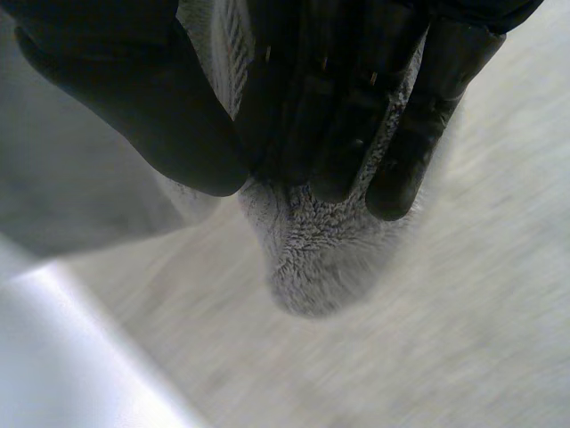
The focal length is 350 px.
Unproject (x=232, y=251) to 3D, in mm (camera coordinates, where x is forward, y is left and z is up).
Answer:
(606, 86, -69)

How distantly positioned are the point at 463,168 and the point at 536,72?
8.50 inches

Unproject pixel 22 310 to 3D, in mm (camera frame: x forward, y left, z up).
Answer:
(513, 383, -147)

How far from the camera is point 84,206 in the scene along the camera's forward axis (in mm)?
654

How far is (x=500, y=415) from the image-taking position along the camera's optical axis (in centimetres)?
51.0

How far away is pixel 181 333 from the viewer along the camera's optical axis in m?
0.585

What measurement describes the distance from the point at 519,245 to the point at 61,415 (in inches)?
26.86

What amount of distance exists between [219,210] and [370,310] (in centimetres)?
30.5

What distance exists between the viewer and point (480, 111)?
1.985 ft

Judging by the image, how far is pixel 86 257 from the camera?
2.072ft

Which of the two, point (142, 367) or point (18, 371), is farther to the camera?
point (142, 367)

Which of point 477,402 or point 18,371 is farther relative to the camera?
point 477,402

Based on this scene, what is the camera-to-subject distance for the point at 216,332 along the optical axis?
1.901 ft

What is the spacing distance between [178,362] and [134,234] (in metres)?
0.236

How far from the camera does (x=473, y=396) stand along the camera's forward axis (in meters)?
0.519

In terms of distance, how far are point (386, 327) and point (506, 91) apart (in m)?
0.456

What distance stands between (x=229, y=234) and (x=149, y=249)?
0.483 ft

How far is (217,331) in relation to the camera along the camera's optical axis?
1.901ft

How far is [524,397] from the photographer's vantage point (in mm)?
511

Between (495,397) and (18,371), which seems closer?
(18,371)

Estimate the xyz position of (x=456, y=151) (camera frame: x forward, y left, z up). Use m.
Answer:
(0.599, -0.299, 0.103)
